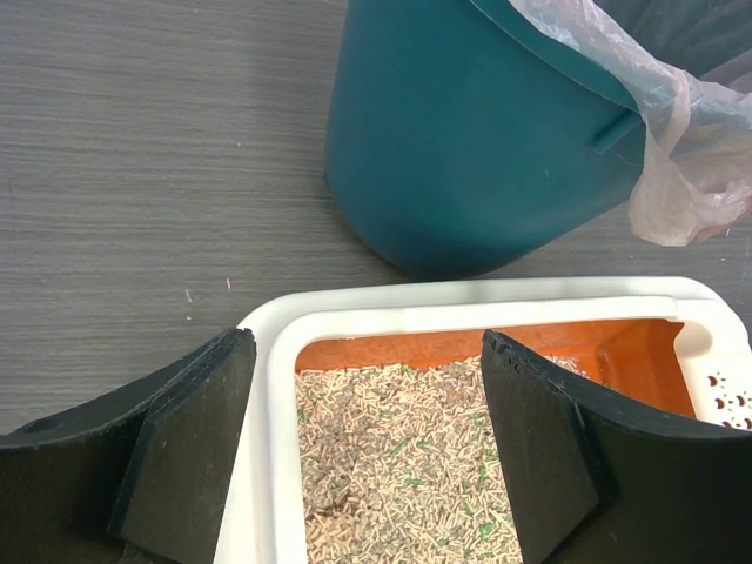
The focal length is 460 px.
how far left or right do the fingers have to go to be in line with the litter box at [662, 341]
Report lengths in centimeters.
22.0 cm to the right

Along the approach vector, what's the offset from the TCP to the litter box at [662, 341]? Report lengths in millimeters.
approx. 105 mm

